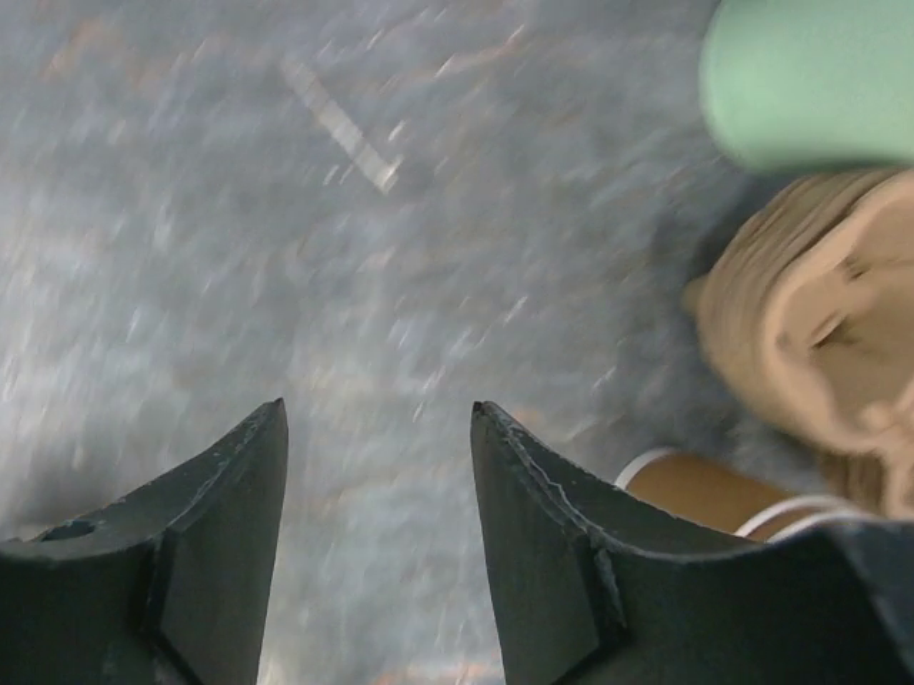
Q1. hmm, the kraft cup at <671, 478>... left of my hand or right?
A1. right

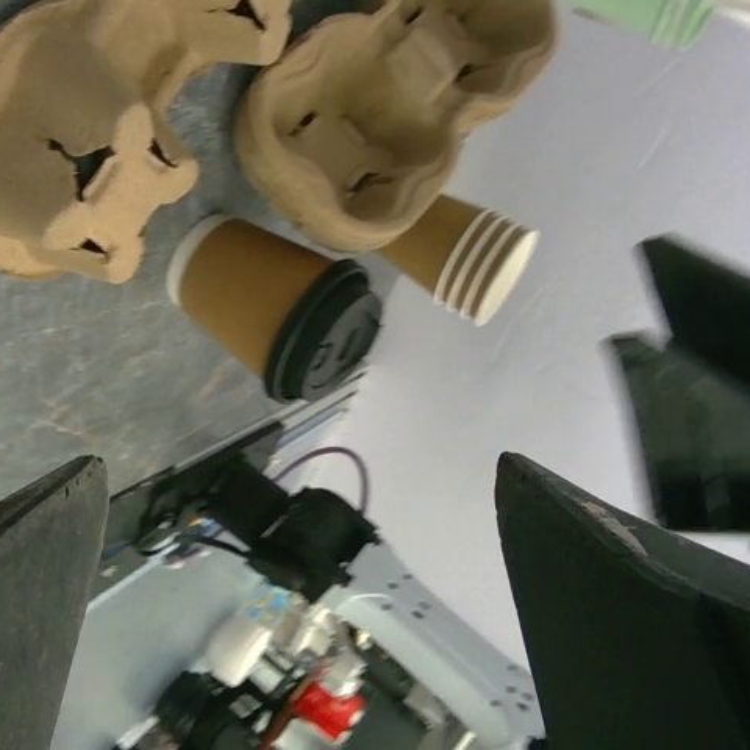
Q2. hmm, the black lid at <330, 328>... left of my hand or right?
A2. right

